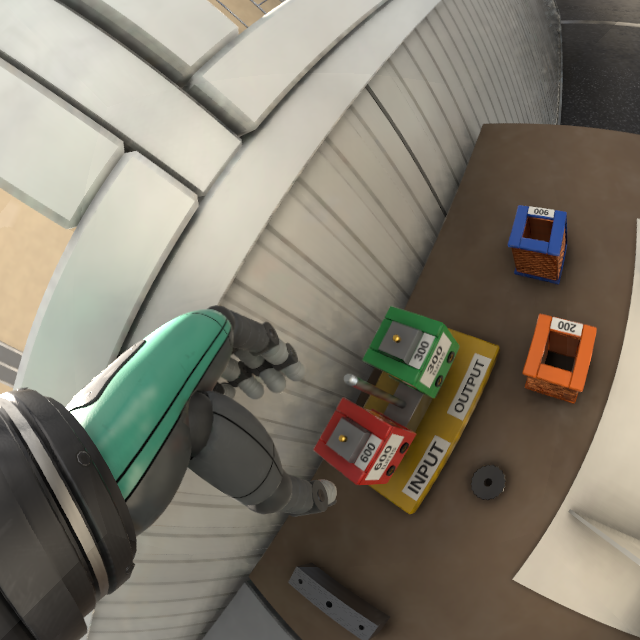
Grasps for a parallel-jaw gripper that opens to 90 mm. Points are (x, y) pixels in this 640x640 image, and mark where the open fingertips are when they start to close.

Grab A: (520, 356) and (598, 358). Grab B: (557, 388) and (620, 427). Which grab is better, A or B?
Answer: A

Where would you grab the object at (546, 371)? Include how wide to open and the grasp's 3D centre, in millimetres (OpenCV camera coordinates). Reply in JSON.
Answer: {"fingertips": [[521, 350], [596, 371]], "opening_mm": 81, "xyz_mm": [222, 38, 232]}

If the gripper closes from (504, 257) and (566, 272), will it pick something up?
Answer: Yes

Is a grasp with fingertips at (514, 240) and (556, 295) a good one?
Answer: No

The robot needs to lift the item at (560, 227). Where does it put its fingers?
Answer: [[506, 240], [574, 249]]

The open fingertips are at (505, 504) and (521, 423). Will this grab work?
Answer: No

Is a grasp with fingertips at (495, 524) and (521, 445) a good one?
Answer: No

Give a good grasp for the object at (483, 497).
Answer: [[480, 457], [498, 507]]

